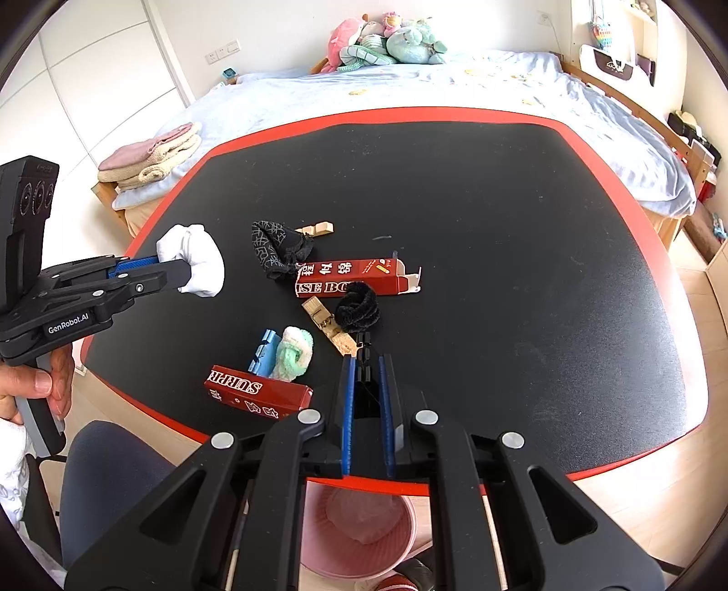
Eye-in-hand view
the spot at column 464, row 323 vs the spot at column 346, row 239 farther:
The spot at column 346, row 239
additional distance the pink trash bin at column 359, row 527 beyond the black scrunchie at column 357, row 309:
25.1 centimetres
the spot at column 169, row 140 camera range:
58.6 centimetres
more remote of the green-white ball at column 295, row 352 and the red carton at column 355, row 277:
The red carton
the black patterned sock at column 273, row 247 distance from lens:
19.0 centimetres
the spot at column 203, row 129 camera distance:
72.6 centimetres
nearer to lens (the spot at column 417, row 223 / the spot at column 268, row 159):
The spot at column 417, row 223
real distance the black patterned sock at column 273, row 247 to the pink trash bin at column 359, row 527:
55.8 centimetres
